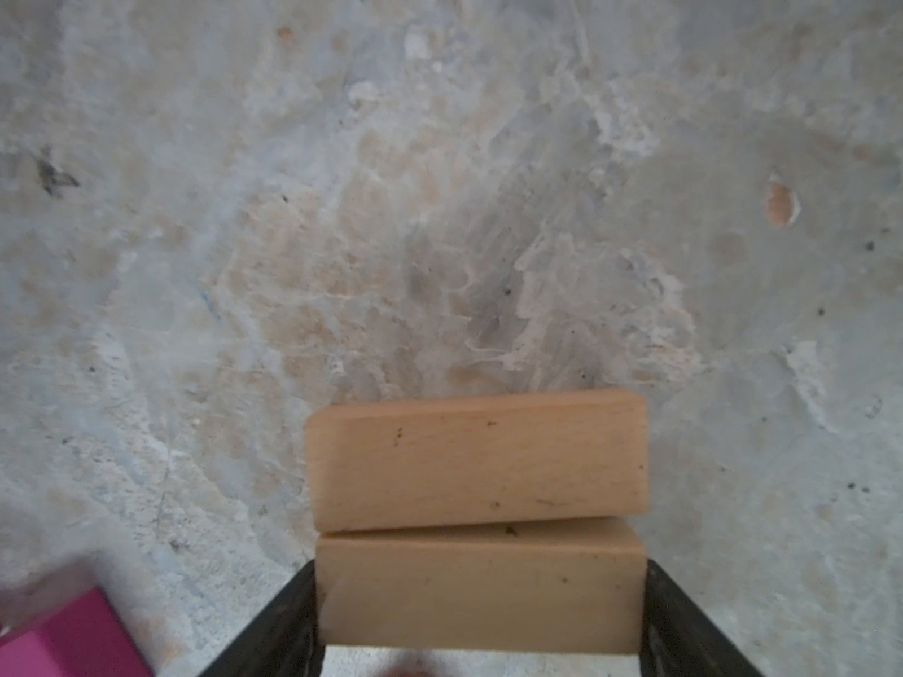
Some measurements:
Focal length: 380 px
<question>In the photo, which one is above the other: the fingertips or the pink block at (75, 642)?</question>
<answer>In the photo, the fingertips are above the pink block at (75, 642).</answer>
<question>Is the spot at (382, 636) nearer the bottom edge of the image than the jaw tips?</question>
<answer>Yes.</answer>
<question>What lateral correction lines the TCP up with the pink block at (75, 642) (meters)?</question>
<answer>Probably 0.098 meters to the left.</answer>
